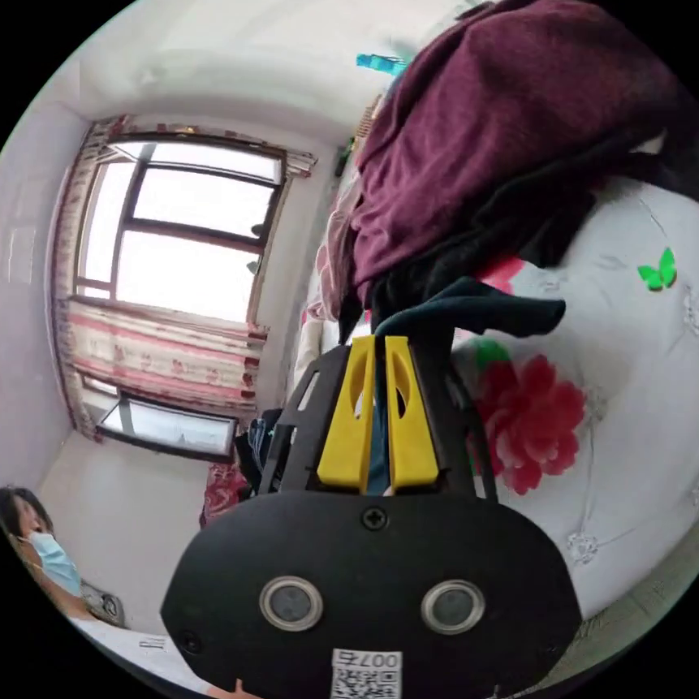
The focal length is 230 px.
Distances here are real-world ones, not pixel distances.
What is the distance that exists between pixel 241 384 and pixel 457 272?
234.8 centimetres

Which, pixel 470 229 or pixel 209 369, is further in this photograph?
pixel 209 369

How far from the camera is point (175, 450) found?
1.838m

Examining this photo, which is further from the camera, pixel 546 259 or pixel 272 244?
pixel 272 244

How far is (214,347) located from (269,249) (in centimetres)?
105.3

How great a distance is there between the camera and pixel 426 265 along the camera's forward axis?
0.367m

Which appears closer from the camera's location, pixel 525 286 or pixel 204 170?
pixel 525 286

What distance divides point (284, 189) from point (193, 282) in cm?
125.6

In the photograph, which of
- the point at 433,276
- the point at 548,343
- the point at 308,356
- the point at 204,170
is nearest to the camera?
the point at 548,343

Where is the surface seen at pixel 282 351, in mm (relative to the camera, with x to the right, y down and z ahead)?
(-666, 18, 2235)

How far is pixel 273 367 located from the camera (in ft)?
7.431

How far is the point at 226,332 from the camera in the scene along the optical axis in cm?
197.1

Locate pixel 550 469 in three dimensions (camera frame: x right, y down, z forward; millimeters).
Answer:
(197, 123, 154)

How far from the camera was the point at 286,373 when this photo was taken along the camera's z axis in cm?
215.5

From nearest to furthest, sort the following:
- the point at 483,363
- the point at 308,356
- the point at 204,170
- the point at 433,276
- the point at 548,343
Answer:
1. the point at 548,343
2. the point at 483,363
3. the point at 433,276
4. the point at 308,356
5. the point at 204,170

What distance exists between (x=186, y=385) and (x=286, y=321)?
1.292m

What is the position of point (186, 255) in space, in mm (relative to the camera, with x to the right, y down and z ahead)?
(-1651, -915, 1847)

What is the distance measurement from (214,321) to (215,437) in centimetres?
136.8

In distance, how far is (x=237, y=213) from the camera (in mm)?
1912

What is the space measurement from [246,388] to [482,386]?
2.355m

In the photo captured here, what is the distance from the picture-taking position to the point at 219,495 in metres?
1.699

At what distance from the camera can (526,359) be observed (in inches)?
8.00

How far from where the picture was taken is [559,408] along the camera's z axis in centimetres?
15.9
